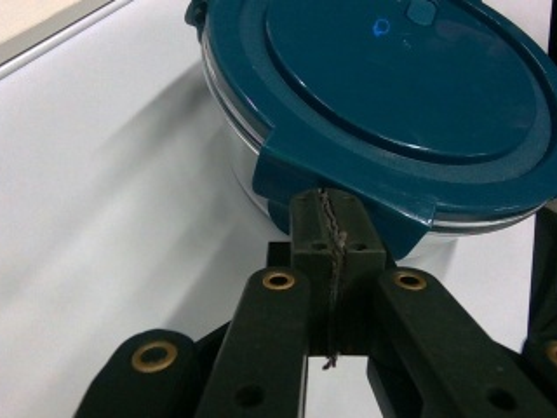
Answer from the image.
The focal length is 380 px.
From the viewpoint of this photo, the spot at pixel (411, 129) is 11 cm away.
From the viewpoint of this photo, the spot at pixel (134, 178) is 17 cm away.
From the viewpoint of this photo, the spot at pixel (399, 225) is 10 cm away.
